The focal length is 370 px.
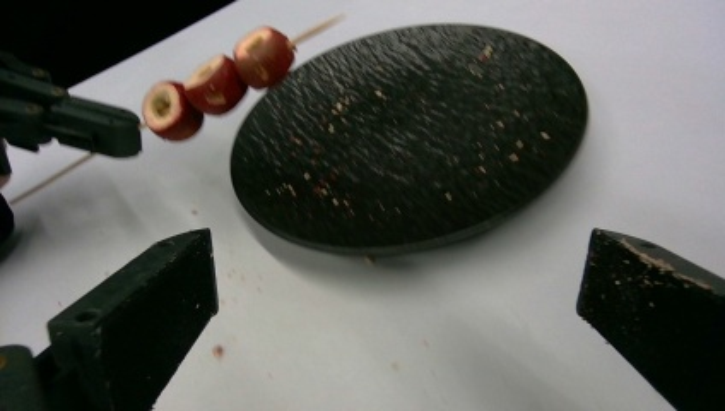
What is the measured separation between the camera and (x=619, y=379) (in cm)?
13.1

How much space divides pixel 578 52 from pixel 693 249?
0.163 m

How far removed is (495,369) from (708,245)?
4.13 inches

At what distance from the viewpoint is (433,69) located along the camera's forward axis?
26.1 cm

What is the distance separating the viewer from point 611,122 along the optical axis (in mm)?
211

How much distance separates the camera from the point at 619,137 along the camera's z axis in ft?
0.667

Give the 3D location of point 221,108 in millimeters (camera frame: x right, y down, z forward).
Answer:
(-71, -48, 186)

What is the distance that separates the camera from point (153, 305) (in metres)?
0.067

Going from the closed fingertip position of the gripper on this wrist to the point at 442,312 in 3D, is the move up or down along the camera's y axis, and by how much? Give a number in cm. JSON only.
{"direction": "down", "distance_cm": 4.0}

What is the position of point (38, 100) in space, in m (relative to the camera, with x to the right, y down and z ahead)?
(-0.178, -0.058, 0.203)

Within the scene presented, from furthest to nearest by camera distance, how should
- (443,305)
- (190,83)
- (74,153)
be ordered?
(74,153)
(190,83)
(443,305)

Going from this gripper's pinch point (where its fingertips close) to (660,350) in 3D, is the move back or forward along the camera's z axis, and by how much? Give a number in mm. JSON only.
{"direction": "back", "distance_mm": 44}

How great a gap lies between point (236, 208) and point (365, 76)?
0.133m

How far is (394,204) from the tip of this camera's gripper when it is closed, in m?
0.081

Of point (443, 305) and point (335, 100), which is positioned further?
point (335, 100)

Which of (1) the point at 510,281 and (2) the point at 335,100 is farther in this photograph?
(2) the point at 335,100

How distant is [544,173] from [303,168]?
134mm

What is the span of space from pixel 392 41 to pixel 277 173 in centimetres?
14.3

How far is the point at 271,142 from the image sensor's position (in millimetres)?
247

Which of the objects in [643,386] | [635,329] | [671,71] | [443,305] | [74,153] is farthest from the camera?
[74,153]

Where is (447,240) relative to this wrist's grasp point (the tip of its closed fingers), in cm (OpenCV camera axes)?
(2.8, 0.9, 4.8)

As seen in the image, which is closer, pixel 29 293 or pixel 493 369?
pixel 493 369

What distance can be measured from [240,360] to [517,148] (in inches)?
6.75

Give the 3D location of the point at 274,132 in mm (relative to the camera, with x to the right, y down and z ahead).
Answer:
(-60, -49, 254)

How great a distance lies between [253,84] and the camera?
183 millimetres

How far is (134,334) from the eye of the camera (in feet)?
0.203

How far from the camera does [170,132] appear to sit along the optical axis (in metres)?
0.195
